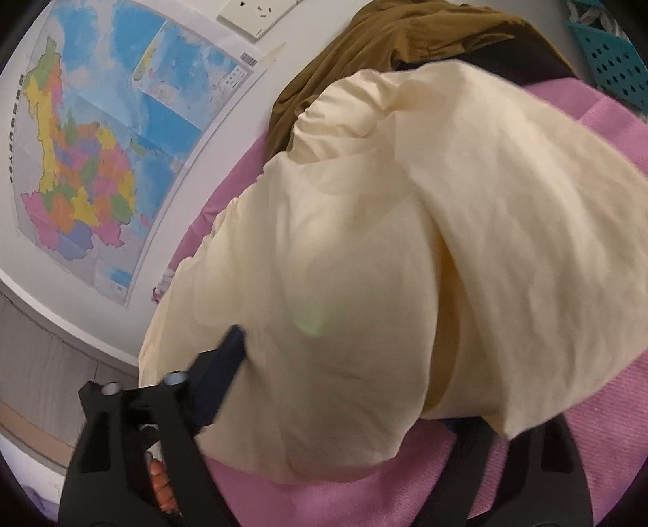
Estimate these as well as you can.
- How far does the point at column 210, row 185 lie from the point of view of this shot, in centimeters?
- Looks like 43.0 centimeters.
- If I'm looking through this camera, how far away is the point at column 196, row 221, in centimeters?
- Roughly 47.6 centimeters from the viewpoint.
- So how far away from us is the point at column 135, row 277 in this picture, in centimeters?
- About 61.5 centimeters from the camera.
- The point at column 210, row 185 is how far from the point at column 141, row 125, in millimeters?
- Around 193 millimeters.
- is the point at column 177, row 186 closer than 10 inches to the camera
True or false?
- false
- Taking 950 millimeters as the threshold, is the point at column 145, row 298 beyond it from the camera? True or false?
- false
